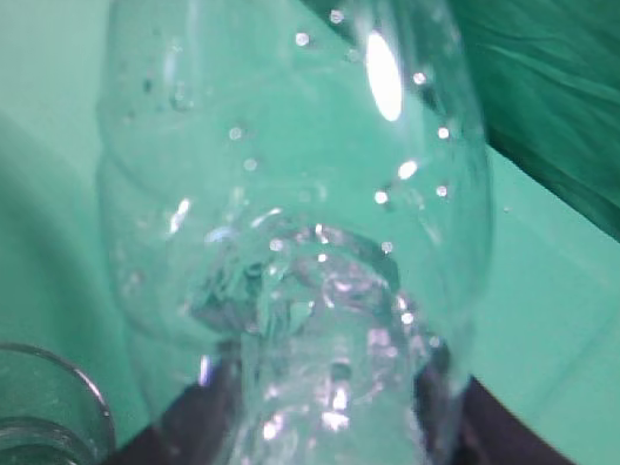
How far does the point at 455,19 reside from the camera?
1.430 feet

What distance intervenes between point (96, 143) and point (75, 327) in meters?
0.131

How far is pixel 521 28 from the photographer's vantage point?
40.0 centimetres

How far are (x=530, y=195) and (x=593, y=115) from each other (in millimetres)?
69

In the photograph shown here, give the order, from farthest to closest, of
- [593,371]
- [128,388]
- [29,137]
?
[29,137] → [593,371] → [128,388]

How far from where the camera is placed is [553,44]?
0.390m

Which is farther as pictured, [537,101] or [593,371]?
[537,101]

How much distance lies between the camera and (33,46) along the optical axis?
1.373ft

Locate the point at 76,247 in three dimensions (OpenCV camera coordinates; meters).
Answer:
(-0.131, 0.008, 0.335)

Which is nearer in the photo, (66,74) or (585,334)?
(585,334)

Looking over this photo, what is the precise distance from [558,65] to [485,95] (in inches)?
2.49

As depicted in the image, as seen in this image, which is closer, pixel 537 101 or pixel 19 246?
pixel 19 246

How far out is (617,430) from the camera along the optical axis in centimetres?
30.5

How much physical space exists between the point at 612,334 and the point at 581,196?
0.402 feet

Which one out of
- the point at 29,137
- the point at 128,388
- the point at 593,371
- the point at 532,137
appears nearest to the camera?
the point at 128,388

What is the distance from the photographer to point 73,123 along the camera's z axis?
1.277ft

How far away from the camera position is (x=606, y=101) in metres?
0.383

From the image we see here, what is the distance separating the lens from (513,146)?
44.7 cm

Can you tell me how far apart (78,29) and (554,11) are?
0.341 m

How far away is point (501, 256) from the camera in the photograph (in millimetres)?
370

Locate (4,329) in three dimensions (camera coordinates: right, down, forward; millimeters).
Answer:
(-155, 49, 306)

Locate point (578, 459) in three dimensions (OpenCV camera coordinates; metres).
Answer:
(0.135, 0.114, 0.291)

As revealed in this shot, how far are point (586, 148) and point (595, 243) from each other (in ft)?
0.229
